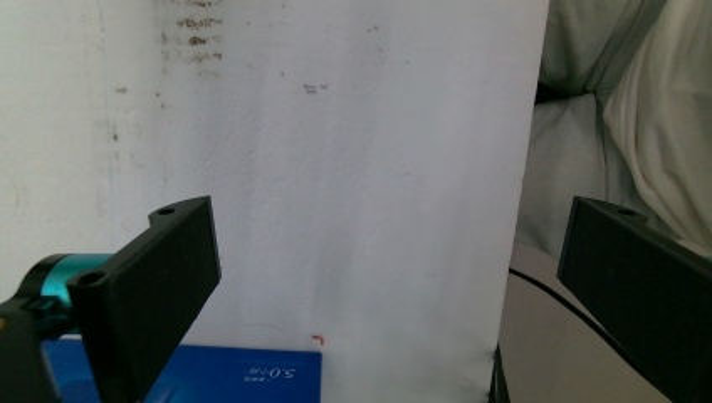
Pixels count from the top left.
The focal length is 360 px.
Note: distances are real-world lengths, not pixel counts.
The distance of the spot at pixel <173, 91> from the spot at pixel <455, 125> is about 19.7cm.
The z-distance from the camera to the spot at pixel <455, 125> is 26.1cm.
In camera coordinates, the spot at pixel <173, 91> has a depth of 24.4cm.
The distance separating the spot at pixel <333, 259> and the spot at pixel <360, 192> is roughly 5.4cm.
